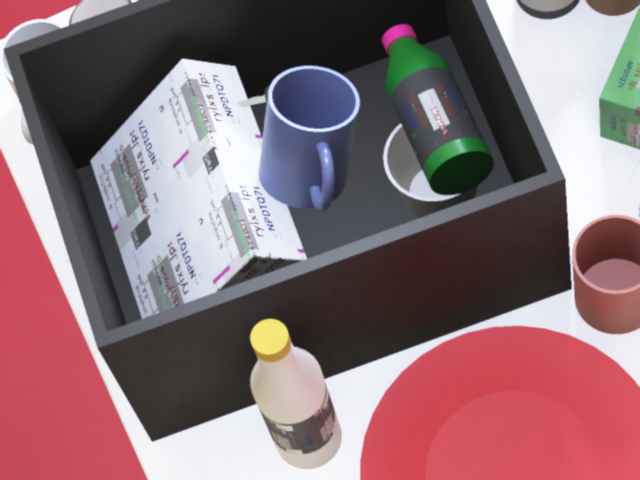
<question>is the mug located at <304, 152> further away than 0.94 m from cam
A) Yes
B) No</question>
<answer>A</answer>
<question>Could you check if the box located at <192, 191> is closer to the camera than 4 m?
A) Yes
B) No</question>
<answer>A</answer>
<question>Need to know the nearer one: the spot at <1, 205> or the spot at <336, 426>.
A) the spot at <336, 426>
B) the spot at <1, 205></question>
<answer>A</answer>
